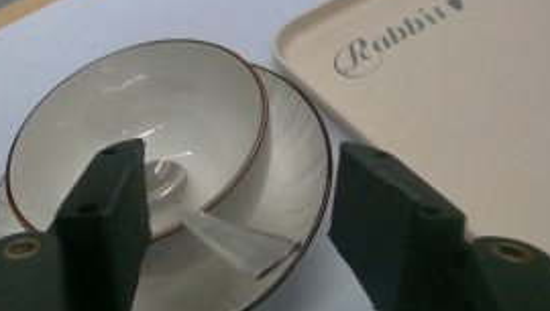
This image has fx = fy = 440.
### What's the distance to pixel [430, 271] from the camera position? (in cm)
around 8.4 cm

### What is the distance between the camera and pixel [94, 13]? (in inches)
around 15.7 in

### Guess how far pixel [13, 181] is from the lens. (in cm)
around 17.0 cm

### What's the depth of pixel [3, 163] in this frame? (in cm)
around 28.4 cm

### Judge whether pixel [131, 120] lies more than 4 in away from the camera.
yes

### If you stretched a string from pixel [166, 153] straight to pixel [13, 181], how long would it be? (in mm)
around 77 mm

